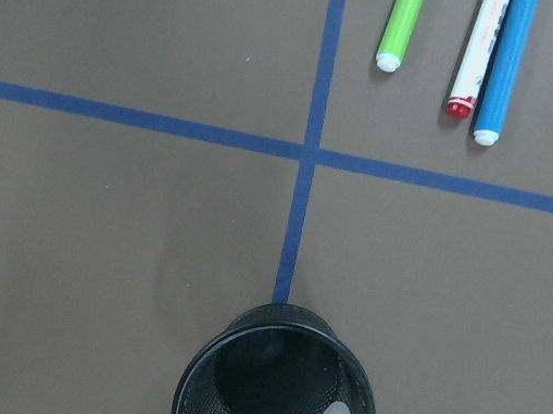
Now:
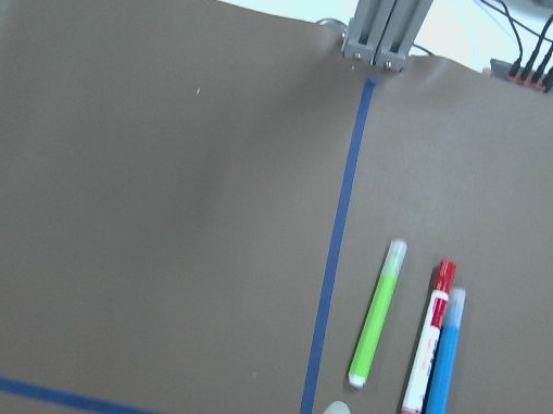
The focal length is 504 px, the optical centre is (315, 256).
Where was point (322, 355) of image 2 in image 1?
[340, 29]
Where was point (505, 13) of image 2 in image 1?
out of view
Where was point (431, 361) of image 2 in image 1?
[496, 32]
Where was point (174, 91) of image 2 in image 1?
out of view
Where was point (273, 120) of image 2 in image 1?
out of view
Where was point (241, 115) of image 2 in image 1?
out of view
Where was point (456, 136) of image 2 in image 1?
out of view
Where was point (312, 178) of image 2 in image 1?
out of view
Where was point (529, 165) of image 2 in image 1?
out of view
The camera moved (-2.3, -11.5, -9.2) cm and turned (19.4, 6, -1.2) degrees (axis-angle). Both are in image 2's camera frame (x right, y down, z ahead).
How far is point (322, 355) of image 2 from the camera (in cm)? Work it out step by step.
Match in image 1: (340, 29)
Lens distortion: small
Without the rotation = (340, 29) rotated by (-19.4, -6, 1.2) degrees = (289, 213)
Parallax in y = 213 - 355 = -142 px
Pixels from centre = 213 - 256 = -43 px
Depth = (focal length × move down - pixels from centre × move ahead) / parallax = (504 × (-11.5) - (-43) × (-9.2)) / (-142) = (-5796 - 395.6) / (-142) = -6191.6 / (-142) = 43.6 cm
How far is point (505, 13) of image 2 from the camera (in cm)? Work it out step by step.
Match in image 1: out of view, so can't triangulate
Depth by eye ≈ 68.0 cm
